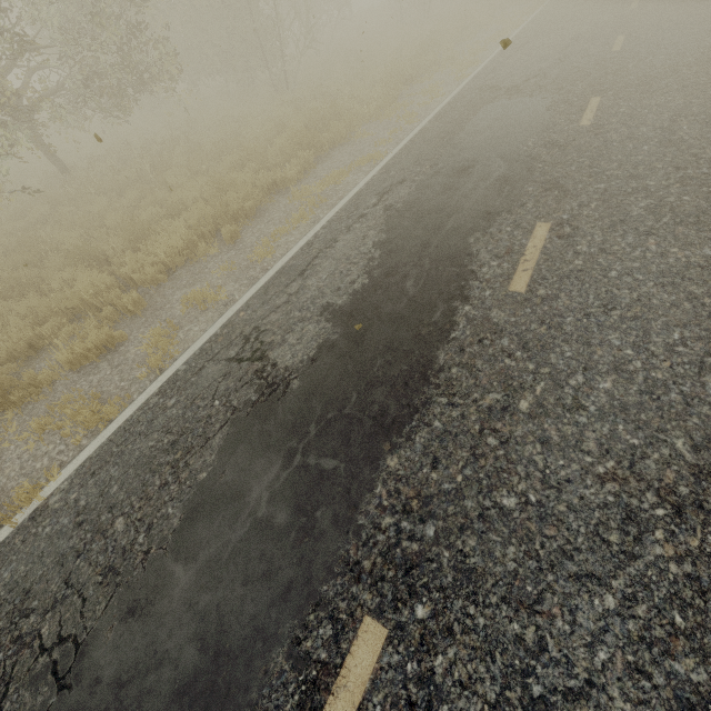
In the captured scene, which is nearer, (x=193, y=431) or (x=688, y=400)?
(x=688, y=400)

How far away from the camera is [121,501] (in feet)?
11.2

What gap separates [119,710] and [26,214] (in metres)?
13.8

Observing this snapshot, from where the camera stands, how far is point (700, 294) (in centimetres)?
355

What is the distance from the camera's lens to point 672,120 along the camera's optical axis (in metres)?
6.05

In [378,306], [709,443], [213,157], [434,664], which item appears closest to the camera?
[434,664]

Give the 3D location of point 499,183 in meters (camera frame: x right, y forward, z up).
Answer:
(2.36, 5.84, 2.82)

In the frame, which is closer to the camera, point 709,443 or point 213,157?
point 709,443

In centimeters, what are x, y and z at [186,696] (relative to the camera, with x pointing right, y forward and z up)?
(-109, 229, -219)

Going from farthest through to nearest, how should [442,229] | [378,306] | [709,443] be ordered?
[442,229], [378,306], [709,443]

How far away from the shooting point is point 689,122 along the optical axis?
19.3ft

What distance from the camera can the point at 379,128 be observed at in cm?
988

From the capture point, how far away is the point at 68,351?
5.20 meters

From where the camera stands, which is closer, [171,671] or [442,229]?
[171,671]

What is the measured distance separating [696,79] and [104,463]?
11.9 meters

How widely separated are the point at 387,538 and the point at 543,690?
1.17 m

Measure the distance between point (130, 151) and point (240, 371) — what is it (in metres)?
12.7

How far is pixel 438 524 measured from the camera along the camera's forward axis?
8.64ft

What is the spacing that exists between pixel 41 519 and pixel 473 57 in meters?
17.4

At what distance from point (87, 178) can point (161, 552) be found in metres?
12.6

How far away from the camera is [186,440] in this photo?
147 inches

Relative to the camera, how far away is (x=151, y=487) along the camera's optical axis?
3439 millimetres

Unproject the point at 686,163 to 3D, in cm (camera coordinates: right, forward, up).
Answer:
(476, 512, 276)
